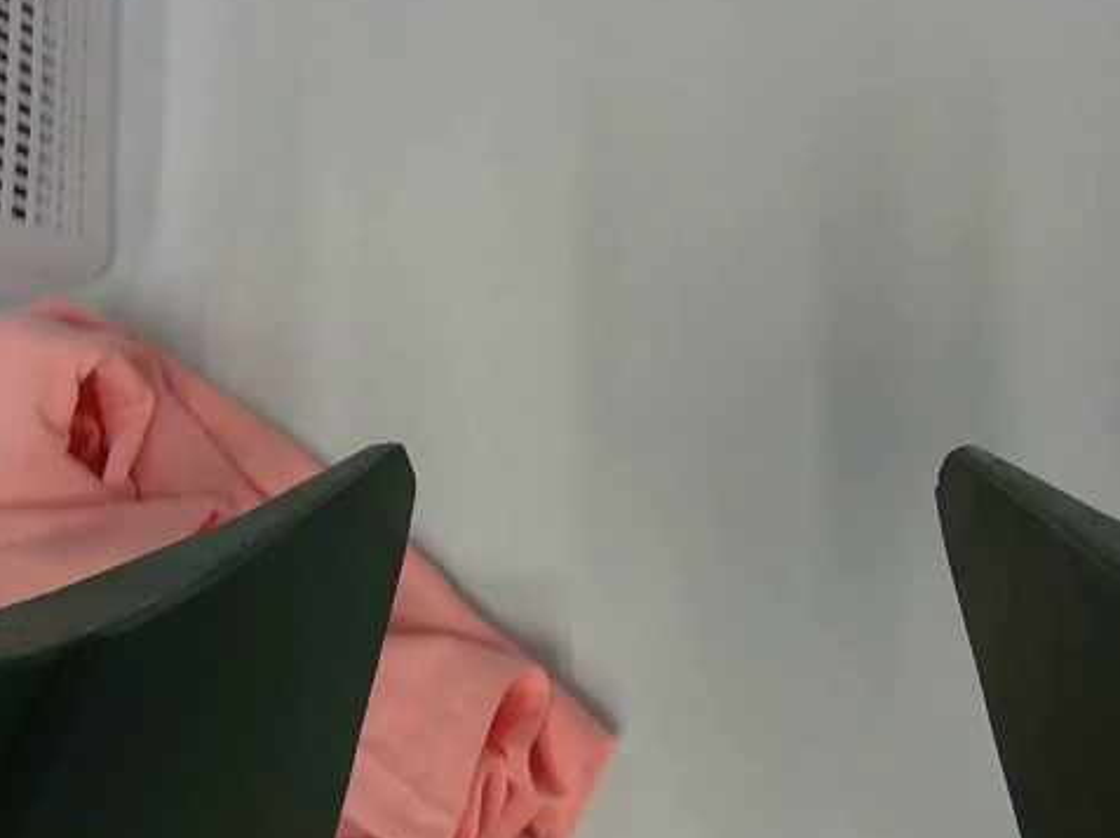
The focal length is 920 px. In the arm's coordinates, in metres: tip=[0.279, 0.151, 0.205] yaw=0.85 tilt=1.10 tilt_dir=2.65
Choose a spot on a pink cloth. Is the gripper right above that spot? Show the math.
Pink cloth: at (76, 451)
Spot straight below the gripper: (907, 493)
Error right in the picture ≈ -0.360 m
Error up in the picture ≈ 0.023 m
Picture right, in the arm's axes = (cos(yaw), sin(yaw)) = (cos(0.85), sin(0.85)) = (0.660, 0.751)
Picture up, in the arm's axes = (-sin(yaw), cos(yaw)) = (-0.751, 0.660)
Move = error right * picture right + error up * picture up = -0.360 * (0.660, 0.751) + 0.023 * (-0.751, 0.660) = (-0.255, -0.255) m
Target = tip + move = (0.279, 0.151) + (-0.255, -0.255) = (0.024, -0.104) m
Distance to move = sqrt((-0.255)^2 + (-0.255)^2) = 0.361 m
Lined up (within 0.02 m)? 0.361 >= 0.02, so no
